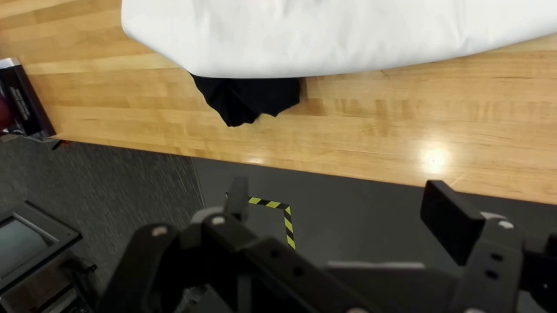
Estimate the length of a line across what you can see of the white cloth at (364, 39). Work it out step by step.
True span ≈ 47.2 cm
Edges: (133, 39), (533, 39)
Apparent span = 533 - 133 = 400 px
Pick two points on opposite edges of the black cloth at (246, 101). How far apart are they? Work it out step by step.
True span ≈ 13.5 cm
Edges: (205, 100), (298, 103)
Apparent span = √((298 - 205)² + (103 - 100)²) = 93 px
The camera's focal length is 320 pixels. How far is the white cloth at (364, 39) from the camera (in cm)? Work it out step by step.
Depth = focal length × true span / apparent span = 320 × 47.2 / 400 = 37.8 cm
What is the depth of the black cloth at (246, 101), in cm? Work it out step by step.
Depth = focal length × true span / apparent span = 320 × 13.5 / 93 = 46.5 cm
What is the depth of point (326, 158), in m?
0.491
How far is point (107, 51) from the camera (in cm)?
60.3
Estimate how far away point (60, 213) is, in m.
3.529
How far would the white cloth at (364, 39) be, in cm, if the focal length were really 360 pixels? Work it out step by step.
Depth = focal length × true span / apparent span = 360 × 47.2 / 400 = 42.5 cm
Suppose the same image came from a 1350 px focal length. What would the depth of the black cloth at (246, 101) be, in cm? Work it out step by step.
Depth = focal length × true span / apparent span = 1350 × 13.5 / 93 = 196.0 cm
